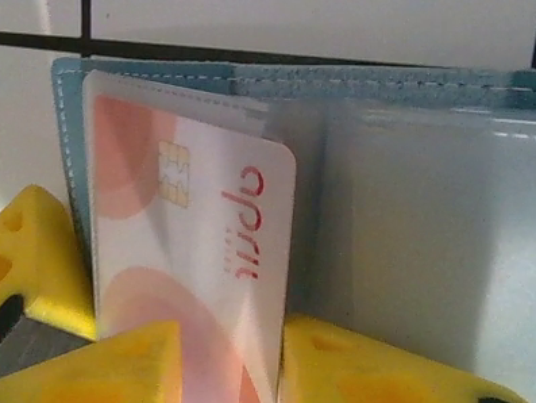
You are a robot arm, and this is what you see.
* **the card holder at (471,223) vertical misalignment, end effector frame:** up: 0.029 metres
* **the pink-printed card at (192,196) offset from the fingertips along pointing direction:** 0.009 metres
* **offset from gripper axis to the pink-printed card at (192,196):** left: 0.006 metres, up: 0.025 metres
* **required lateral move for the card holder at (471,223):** right
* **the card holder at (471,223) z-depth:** 0.075 metres
